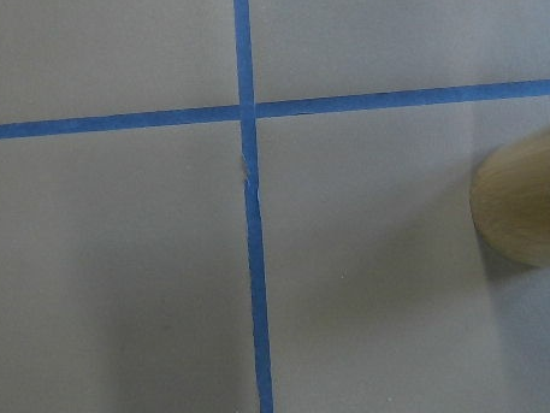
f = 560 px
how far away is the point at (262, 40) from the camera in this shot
That's 14.5 inches.
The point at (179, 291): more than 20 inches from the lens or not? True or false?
False
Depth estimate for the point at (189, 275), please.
14.5 inches.
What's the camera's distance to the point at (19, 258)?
It's about 14.8 inches away.
